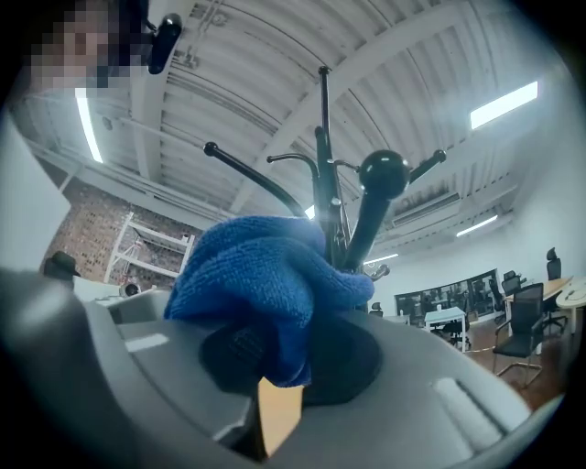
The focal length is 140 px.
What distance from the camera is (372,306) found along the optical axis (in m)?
2.795

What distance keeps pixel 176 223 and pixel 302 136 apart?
2508 mm

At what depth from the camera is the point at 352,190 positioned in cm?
216.1

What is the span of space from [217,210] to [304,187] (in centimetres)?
150.8

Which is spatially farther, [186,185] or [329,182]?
[186,185]

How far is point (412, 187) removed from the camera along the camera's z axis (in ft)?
5.516

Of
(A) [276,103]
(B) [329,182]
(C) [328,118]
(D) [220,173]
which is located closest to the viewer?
(B) [329,182]

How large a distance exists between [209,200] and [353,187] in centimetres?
271.0

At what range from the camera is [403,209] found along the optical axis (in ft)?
8.022

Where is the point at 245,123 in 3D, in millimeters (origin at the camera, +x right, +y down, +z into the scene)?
(-570, -1251, 1287)

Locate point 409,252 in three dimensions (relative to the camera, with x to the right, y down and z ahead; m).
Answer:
(3.678, 0.629, 3.727)

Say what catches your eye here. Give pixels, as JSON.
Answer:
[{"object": "blue cloth", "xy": [266, 267]}]

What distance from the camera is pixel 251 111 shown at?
1.171 meters

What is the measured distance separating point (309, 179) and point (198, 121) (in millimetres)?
1711

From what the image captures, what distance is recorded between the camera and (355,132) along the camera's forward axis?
133.6 cm

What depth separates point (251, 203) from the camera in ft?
8.275

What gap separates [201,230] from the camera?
7.594 feet

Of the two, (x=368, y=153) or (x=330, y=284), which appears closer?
(x=330, y=284)
